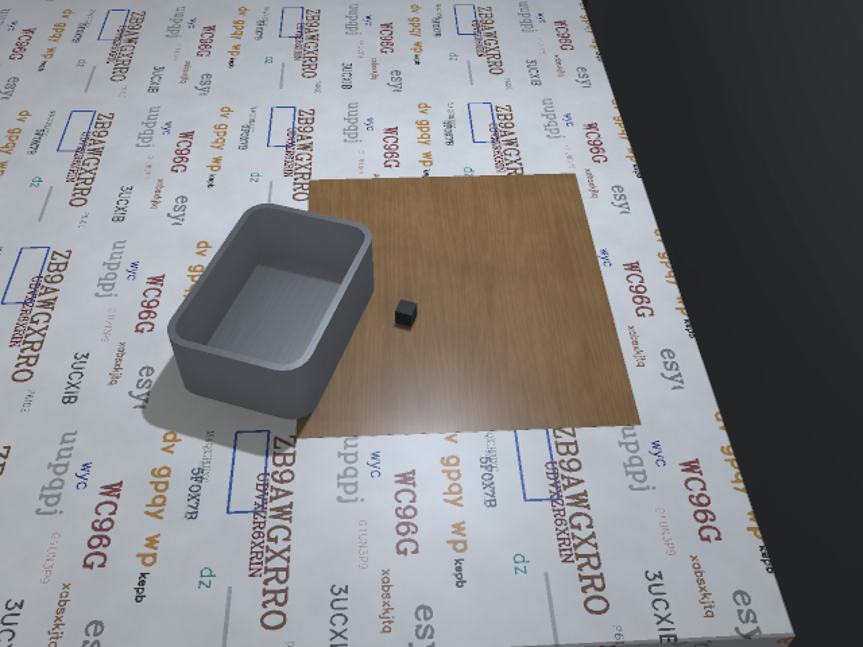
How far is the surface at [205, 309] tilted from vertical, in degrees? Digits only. 0
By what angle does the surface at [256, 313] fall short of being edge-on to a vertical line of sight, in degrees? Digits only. 90
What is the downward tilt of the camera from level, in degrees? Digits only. 48
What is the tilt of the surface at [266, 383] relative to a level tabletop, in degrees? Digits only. 90
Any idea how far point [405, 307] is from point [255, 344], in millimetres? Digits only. 149
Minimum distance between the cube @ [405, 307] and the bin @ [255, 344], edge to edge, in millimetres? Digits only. 35
